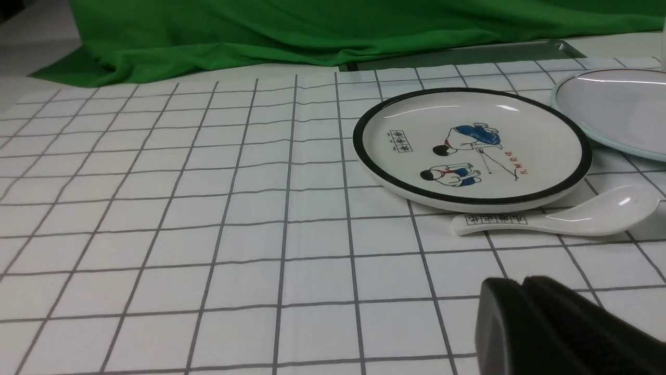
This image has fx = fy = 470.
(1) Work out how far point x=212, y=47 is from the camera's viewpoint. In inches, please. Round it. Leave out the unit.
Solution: 23
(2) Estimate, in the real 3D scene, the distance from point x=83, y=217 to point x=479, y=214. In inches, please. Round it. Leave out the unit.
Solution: 12
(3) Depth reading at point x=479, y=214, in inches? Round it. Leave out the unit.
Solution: 13
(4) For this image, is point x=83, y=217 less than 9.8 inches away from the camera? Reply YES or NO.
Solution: NO
